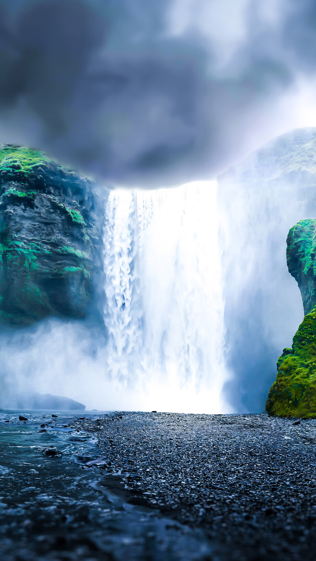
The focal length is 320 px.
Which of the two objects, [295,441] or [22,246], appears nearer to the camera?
[295,441]

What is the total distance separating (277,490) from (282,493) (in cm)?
21

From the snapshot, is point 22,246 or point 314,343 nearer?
point 314,343

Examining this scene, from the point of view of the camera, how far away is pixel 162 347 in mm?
35298

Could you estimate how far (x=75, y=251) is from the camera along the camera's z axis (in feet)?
119

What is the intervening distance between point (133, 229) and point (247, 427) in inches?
1203

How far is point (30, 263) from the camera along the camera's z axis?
34.2m

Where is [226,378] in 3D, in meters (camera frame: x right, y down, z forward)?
(7.32, 10.51, 34.15)

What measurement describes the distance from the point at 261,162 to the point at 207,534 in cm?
4707

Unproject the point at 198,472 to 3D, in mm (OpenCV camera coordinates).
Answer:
(813, 3847, 6335)

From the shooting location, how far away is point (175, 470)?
6514 millimetres

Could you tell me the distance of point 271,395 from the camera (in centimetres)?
2037

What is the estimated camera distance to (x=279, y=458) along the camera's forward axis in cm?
754

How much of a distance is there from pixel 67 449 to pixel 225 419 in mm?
9638

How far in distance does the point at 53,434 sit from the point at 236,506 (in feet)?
30.3

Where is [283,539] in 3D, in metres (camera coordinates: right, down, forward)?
(1.34, 2.78, 3.38)

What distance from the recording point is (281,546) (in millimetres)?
3223

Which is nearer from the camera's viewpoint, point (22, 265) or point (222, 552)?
point (222, 552)

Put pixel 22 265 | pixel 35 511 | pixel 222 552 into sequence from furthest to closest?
1. pixel 22 265
2. pixel 35 511
3. pixel 222 552

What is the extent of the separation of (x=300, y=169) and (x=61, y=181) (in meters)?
29.5

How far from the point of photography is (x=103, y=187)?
4203 centimetres

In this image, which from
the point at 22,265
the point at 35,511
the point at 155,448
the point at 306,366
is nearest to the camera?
the point at 35,511

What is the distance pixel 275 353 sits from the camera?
120ft
